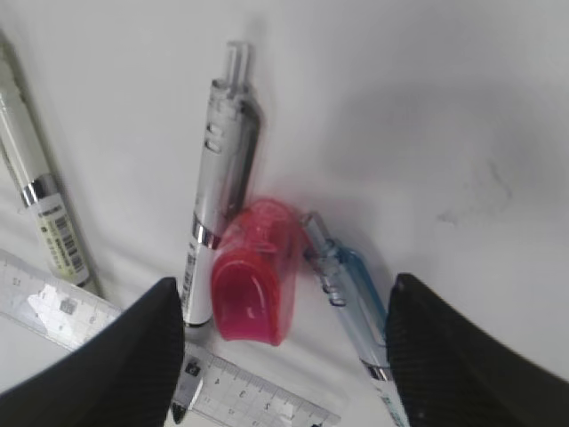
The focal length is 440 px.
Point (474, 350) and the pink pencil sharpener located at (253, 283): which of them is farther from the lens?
The pink pencil sharpener located at (253, 283).
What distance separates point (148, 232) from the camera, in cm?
15.4 centimeters.
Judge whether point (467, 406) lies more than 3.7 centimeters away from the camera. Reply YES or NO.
YES.
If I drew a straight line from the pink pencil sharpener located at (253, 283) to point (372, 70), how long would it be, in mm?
65 millimeters.
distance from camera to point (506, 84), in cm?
11.5 centimeters.
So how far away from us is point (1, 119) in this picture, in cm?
13.6 centimeters.
